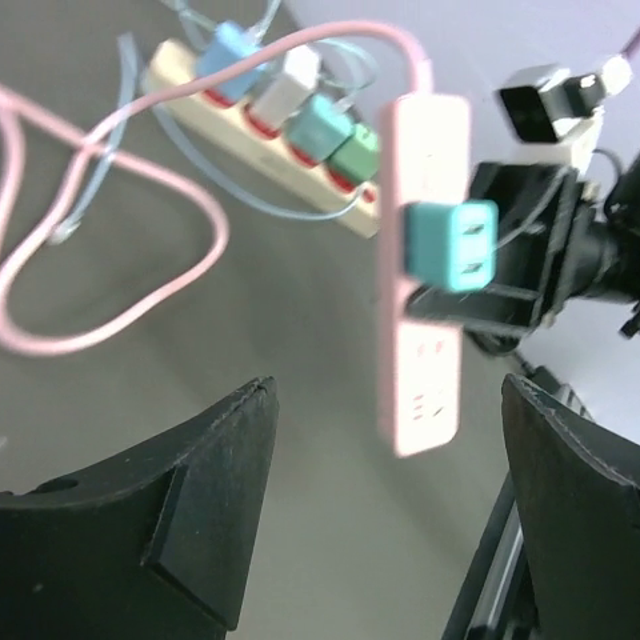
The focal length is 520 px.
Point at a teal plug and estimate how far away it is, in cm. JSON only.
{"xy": [450, 239], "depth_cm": 24.3}
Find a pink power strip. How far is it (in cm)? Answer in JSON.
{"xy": [426, 126], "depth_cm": 26.8}
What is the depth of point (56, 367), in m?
0.285
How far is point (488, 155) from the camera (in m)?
0.656
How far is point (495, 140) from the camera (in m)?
0.645
